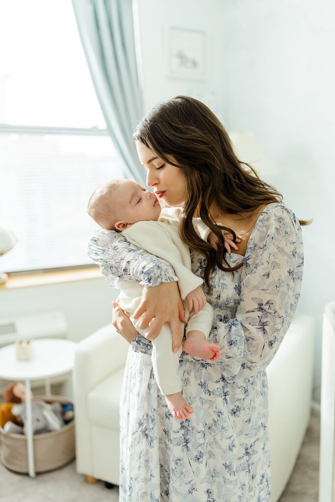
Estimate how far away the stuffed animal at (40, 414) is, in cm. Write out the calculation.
Opposite edges: (0, 423), (61, 413)
Actual size ≈ 31.9 cm
Size in the image = √((61 - 0)² + (423 - 413)²) = 62 px
Focal length ≈ 430 px
Depth = focal length × actual size / size in the image = 430 × 31.9 / 62 = 221.2 cm
